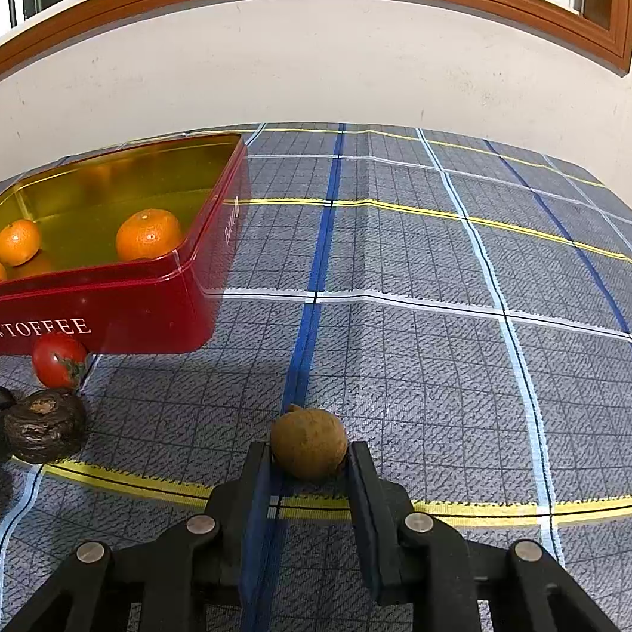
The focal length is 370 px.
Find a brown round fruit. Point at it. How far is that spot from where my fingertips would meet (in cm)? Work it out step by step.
Where the fingertips would meet: at (309, 462), depth: about 12.9 cm
Brown round fruit: at (307, 439), depth: about 11.3 cm
Forward = object depth - fingertip depth = 11.3 - 12.9 = -1.6 cm
Right of the fingertips: about -0.1 cm
Down from the fingertips: about -1.2 cm
Total distance = sqrt(forward^2 + right^2 + down^2) = sqrt((-1.6)^2 + (-0.1)^2 + (-1.2)^2) = 2.0 cm
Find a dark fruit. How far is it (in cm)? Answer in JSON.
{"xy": [45, 428], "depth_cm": 11.0}
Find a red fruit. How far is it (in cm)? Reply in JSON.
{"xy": [58, 358], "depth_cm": 13.6}
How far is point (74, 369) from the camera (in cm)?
14.0
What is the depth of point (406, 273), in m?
0.201
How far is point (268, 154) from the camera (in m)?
0.335
